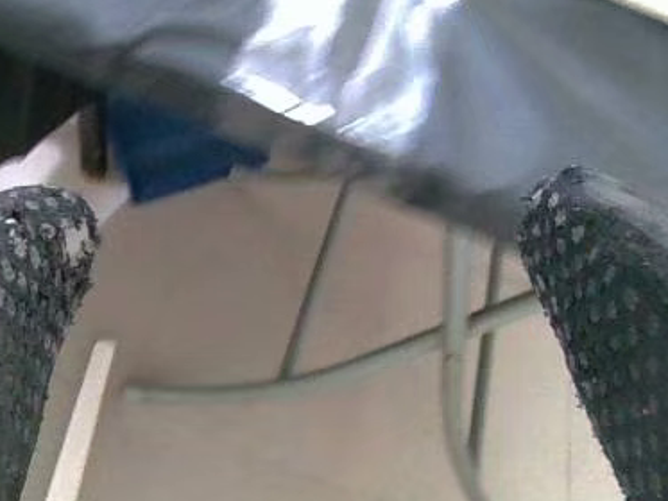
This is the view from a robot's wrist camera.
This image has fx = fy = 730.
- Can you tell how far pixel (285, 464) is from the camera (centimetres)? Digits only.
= 83.7
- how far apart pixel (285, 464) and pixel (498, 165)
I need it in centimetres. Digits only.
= 70.6
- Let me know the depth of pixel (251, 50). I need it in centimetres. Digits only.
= 18.4
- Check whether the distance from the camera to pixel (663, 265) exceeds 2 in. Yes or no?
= Yes.
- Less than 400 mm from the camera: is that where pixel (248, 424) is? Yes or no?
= No.
